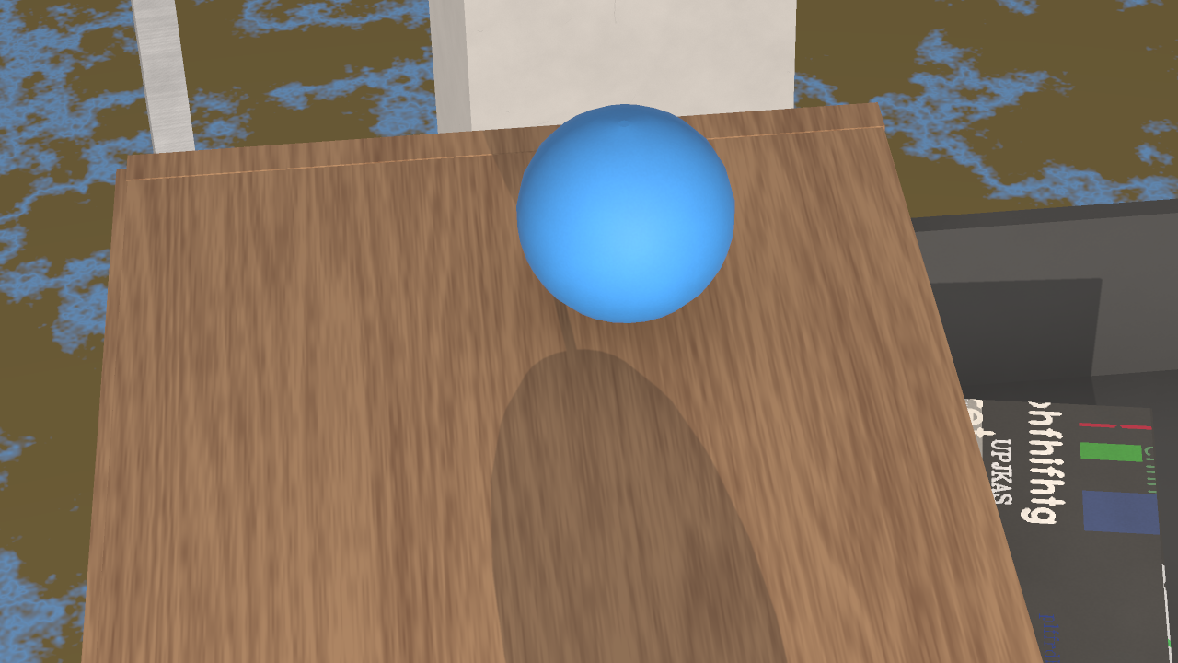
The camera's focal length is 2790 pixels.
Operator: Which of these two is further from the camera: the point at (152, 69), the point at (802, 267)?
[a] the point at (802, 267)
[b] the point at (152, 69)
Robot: b
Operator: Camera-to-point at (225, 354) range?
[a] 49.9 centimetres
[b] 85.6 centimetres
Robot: b
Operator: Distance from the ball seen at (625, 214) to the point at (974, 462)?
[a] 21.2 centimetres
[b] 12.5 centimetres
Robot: b
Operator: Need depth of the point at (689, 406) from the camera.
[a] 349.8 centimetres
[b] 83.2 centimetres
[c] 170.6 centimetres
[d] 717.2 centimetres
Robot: b
